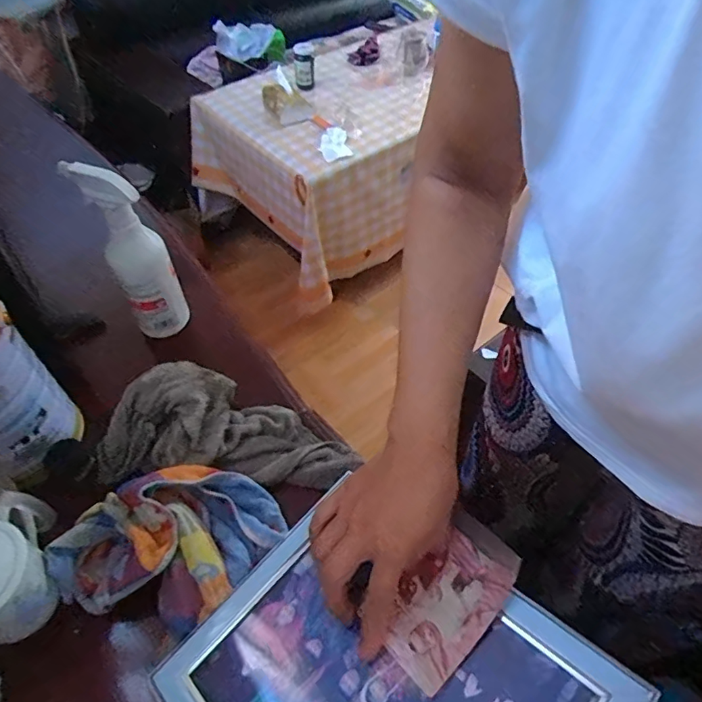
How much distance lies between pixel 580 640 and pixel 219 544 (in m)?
0.318

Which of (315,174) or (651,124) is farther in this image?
(315,174)

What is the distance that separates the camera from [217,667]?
414 mm

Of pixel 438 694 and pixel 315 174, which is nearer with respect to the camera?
pixel 438 694

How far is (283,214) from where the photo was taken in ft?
4.568

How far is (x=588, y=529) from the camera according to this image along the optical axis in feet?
1.924

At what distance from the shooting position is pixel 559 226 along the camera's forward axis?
0.272 m

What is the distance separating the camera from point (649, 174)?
20.1cm

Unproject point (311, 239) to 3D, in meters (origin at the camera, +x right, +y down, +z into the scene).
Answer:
(-0.104, -0.293, 1.317)

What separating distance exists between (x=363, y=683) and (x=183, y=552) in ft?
0.627

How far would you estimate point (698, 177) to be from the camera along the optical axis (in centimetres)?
18.7

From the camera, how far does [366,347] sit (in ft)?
5.008

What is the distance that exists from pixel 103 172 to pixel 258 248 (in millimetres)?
1081

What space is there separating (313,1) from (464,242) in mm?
2050

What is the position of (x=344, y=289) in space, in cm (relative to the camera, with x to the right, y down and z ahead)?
(-2.0, -18.8, 152.9)

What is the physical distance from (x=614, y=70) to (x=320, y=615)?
0.423m

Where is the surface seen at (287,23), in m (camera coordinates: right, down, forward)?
(-0.246, -1.276, 1.958)

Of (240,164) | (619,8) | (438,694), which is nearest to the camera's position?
(619,8)

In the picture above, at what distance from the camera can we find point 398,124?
4.339ft

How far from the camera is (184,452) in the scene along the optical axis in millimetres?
521

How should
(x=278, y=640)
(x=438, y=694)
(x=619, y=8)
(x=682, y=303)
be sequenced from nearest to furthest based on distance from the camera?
(x=619, y=8) → (x=682, y=303) → (x=438, y=694) → (x=278, y=640)

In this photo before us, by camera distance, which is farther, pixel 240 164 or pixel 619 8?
pixel 240 164

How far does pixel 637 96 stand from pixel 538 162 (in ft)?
0.262
